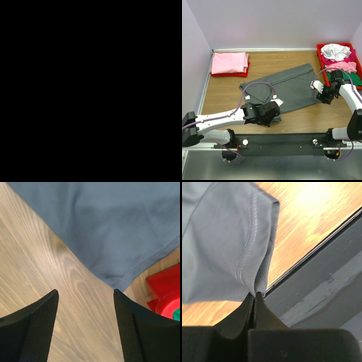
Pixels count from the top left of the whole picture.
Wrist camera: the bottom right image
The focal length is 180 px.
The spot at pixel 361,224 is further than the grey cloth at 183,229 by how much? Answer in meters. A rough figure will do. Answer: 0.03
Would you say the spot at pixel 272,277 lies more than 0.2m from where the camera is? Answer: Yes.
I want to know how far the spot at pixel 339,347 is from the camera. Answer in meters. A rough figure will do. Answer: 0.03
Please tell me the depth of the spot at pixel 326,242 as seen from the camera. Answer in meters. A rough figure will do. Answer: 0.24
the spot at pixel 337,317 vs the spot at pixel 252,307, which is further away Answer: spot at pixel 337,317
